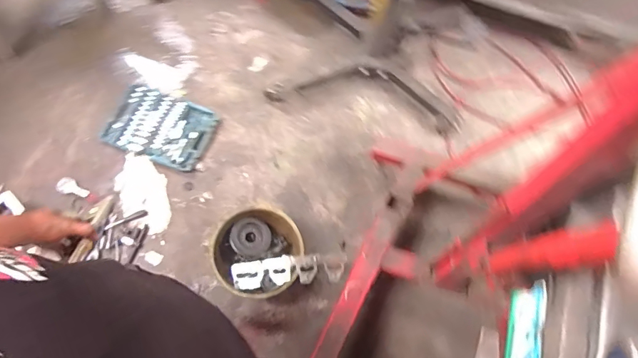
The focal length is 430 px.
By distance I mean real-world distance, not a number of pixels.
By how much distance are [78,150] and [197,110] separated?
482mm

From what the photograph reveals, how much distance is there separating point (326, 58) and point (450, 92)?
60.5cm

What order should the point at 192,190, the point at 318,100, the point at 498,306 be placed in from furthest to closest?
1. the point at 318,100
2. the point at 192,190
3. the point at 498,306

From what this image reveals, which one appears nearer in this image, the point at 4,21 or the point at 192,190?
the point at 192,190

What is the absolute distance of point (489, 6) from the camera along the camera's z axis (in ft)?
6.26

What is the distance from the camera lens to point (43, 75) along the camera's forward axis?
1.75 m

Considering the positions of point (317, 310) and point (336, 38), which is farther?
point (336, 38)

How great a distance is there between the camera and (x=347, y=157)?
169.4 cm

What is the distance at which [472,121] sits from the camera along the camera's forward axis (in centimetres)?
185.8

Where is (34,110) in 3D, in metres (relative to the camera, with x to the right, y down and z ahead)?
(-1.148, -0.275, 1.721)

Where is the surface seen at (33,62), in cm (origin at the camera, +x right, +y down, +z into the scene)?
(-118.5, -48.4, 176.8)

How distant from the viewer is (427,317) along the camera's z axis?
1526 mm

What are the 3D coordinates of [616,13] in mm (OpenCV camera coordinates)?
(1202, -667, 1720)

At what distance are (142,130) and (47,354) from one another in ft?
5.14

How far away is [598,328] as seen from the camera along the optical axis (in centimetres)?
74.6

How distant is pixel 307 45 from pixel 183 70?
0.55 metres

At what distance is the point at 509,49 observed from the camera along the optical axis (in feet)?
6.13

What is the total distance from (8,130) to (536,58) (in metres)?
2.24

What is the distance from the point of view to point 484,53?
1892 mm

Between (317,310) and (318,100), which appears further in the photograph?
(318,100)

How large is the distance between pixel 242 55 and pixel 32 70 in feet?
2.82

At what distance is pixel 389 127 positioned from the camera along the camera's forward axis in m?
1.82

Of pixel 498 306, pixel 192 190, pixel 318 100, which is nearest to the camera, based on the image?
pixel 498 306
